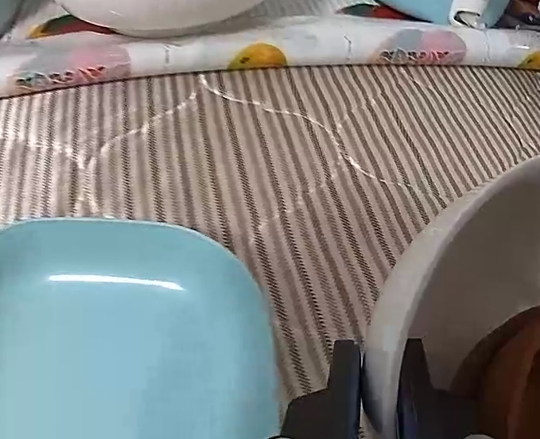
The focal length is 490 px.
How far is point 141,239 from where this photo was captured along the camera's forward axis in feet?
0.641

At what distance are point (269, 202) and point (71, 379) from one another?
134 millimetres

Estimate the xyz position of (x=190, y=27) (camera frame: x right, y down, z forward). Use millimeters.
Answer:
(-56, -122, 297)

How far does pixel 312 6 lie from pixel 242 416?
33.0cm

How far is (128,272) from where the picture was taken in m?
0.202

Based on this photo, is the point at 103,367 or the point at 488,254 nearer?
the point at 488,254

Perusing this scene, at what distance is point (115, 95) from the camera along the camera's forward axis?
29.1cm

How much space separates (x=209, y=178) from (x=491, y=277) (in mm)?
166

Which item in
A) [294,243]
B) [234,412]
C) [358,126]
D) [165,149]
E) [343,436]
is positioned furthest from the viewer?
[358,126]

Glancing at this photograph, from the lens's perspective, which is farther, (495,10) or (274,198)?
(495,10)

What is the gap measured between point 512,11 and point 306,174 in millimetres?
320

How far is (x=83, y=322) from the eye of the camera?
0.196m

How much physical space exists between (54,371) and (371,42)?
0.919 feet

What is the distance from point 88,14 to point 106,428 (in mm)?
235

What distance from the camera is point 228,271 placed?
0.187 m

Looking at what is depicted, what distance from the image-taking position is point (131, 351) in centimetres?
19.3

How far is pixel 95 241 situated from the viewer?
0.640ft

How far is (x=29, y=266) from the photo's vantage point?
0.639ft

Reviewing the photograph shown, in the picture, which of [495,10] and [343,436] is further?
[495,10]

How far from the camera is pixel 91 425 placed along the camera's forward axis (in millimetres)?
176

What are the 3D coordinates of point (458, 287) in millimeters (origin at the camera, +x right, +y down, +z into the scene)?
(54, 20, 132)

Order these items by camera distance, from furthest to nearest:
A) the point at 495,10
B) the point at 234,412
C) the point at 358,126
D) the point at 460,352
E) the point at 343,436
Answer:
the point at 495,10
the point at 358,126
the point at 234,412
the point at 460,352
the point at 343,436

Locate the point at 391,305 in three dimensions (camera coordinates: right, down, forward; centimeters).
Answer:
(2.6, 1.9, 10.2)
